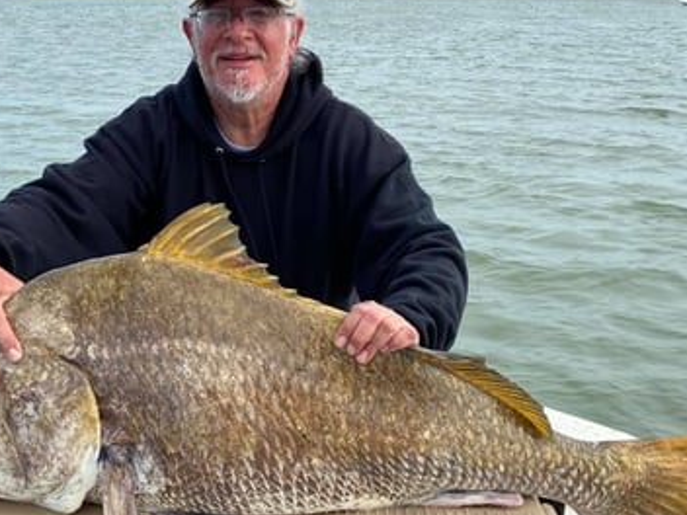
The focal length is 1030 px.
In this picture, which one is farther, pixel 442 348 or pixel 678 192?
pixel 678 192

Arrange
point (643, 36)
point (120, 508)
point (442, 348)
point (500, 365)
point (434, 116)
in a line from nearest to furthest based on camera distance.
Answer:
point (120, 508) < point (442, 348) < point (500, 365) < point (434, 116) < point (643, 36)

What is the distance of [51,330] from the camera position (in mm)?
2179

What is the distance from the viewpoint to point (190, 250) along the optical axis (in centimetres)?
236

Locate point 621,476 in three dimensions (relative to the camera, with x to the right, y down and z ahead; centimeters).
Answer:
(61, 48, 227)

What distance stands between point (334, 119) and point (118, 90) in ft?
62.4

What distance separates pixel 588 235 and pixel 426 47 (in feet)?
86.9

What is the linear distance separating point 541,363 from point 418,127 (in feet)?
33.0

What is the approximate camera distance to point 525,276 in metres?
9.42

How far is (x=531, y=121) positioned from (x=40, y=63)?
15.6 metres

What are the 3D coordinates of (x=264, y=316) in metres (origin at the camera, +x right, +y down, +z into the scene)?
(-0.17, 0.13, 2.26)

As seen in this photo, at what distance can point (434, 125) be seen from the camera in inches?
682

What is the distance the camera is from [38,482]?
206 cm

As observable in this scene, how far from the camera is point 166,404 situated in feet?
7.04

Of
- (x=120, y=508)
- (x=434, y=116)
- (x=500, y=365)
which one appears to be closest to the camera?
(x=120, y=508)

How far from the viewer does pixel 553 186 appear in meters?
12.9

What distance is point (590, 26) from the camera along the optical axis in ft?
186

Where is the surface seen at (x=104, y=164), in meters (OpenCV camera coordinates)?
(-0.76, -0.29, 3.23)

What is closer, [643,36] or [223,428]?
[223,428]

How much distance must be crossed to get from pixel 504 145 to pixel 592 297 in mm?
6847

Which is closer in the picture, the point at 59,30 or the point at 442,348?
the point at 442,348

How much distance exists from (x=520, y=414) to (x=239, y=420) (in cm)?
62

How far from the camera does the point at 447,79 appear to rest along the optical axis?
2494 centimetres
